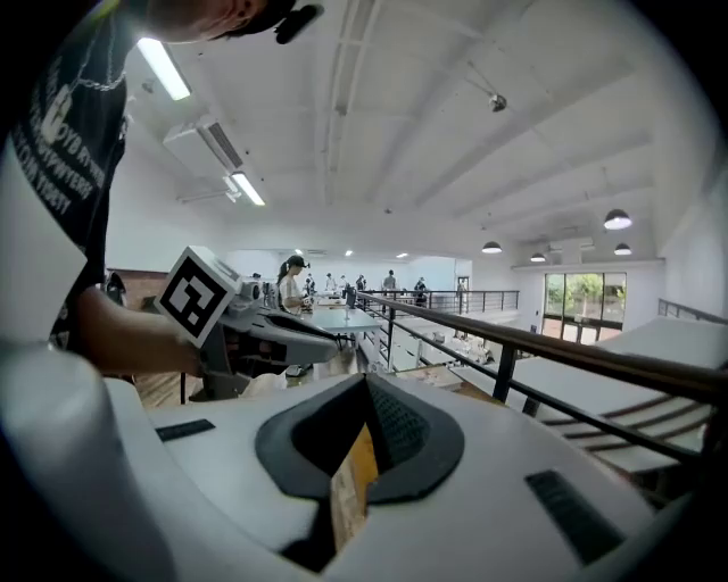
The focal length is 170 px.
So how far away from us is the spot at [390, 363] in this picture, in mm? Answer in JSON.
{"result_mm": 1416}
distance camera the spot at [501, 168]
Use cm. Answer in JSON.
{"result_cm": 267.0}
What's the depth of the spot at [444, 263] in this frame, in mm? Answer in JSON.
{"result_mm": 5952}
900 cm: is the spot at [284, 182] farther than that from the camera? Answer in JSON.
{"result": false}
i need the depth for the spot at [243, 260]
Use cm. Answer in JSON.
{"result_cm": 458.7}
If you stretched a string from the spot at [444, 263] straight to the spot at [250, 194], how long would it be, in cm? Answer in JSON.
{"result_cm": 607.9}
